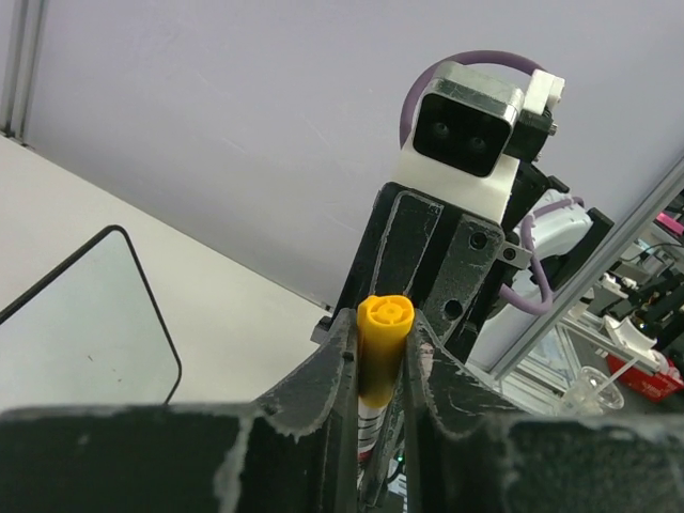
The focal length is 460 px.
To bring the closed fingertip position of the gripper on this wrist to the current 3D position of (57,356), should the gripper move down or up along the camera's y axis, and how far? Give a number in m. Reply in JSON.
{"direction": "down", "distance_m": 0.061}

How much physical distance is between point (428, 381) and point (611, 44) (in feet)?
2.488

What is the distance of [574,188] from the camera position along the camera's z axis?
2.456 feet

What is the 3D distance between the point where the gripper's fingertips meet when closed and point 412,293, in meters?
0.060

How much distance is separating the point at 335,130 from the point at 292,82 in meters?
0.101

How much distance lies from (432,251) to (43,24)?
2.864 ft

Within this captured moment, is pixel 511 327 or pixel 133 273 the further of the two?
pixel 511 327

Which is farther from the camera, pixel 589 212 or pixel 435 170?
pixel 589 212

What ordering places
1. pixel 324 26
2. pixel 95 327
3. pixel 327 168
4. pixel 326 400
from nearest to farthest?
pixel 326 400
pixel 95 327
pixel 324 26
pixel 327 168

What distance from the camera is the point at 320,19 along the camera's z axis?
0.712 meters

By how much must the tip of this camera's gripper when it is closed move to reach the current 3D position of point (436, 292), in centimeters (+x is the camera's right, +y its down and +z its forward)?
(2.9, -0.3, 5.2)

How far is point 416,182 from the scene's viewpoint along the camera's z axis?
0.227m

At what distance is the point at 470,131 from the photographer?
0.205 meters

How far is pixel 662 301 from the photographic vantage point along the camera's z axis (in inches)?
49.85

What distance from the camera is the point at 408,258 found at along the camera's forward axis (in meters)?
0.207

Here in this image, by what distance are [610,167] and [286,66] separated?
0.556 meters

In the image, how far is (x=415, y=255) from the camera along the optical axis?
0.677 ft

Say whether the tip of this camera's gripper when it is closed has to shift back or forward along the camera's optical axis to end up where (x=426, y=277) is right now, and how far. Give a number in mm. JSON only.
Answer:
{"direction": "forward", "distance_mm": 58}

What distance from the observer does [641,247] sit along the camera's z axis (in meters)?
0.966

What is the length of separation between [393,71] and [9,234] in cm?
59.6

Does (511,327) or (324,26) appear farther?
(511,327)

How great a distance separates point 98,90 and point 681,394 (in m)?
3.928

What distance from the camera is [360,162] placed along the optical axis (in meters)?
0.802

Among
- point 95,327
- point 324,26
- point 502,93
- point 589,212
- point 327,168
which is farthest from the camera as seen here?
point 327,168

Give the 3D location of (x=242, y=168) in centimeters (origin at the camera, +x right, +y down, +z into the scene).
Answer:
(-17.6, -15.8, 84.8)

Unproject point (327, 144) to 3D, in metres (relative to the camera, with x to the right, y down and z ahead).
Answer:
(-0.023, -0.191, 0.799)

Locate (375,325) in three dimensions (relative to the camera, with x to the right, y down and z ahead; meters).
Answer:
(0.008, 0.017, 0.113)
